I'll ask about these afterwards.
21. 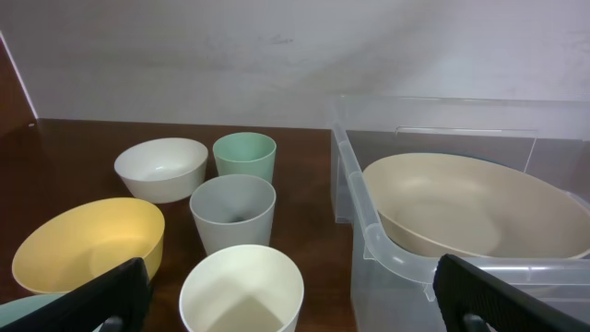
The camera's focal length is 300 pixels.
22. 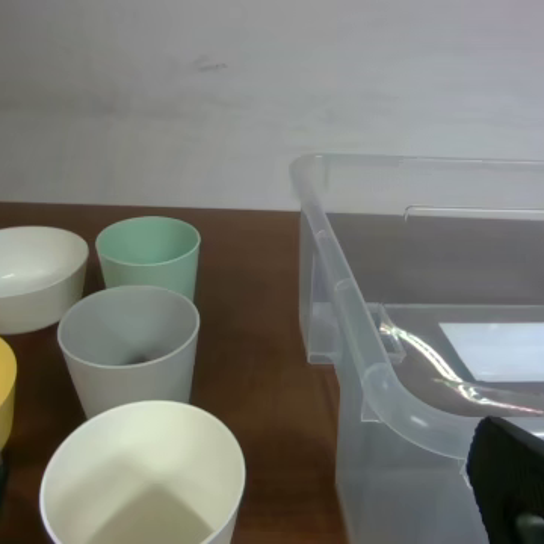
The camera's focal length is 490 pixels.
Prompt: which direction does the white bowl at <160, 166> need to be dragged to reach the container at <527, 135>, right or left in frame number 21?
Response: right

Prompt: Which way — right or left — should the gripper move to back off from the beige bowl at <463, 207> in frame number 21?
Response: left

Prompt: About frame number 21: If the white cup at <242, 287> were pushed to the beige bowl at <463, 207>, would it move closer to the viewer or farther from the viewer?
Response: farther

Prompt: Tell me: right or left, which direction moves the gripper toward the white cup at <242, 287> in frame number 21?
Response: left

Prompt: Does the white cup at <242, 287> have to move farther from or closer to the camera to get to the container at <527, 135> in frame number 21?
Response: farther

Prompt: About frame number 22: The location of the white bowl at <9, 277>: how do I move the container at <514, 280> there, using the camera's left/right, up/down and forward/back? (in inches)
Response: left: 17.8 inches, up: 0.1 inches, forward: 0.6 inches

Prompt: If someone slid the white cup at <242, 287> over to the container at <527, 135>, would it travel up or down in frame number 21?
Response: up

